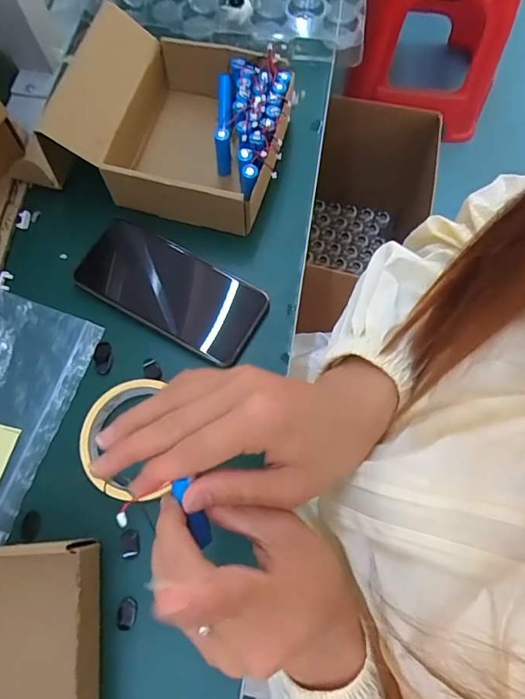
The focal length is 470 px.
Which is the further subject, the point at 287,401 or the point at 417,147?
the point at 417,147

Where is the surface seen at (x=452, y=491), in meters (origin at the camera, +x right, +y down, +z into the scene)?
(0.082, 0.061, 0.206)

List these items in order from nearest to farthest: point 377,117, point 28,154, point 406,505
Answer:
point 406,505 < point 28,154 < point 377,117

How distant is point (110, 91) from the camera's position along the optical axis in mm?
415

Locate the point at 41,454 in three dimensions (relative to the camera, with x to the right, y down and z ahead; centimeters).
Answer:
(-17.8, 8.4, 37.8)

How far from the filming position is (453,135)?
1308mm

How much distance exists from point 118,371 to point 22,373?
82 mm

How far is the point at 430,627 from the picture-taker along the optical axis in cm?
18.9

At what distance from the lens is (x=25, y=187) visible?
45.5 centimetres

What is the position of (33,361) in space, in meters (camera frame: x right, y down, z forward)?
(-0.198, 0.010, 0.403)

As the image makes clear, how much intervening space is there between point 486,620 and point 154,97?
498 mm

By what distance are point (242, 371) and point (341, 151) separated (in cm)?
89.7

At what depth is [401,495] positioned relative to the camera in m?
0.222

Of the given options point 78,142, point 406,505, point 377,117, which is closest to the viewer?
point 406,505

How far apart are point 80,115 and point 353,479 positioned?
1.210ft

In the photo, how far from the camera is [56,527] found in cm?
36.7

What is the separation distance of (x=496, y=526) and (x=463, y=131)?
1361 millimetres

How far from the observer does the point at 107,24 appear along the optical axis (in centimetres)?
41.1

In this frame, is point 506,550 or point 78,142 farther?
point 78,142

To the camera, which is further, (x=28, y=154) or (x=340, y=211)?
(x=340, y=211)

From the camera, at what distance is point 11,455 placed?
379 millimetres

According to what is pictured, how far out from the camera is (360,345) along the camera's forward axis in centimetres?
28.6

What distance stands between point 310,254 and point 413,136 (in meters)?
0.343
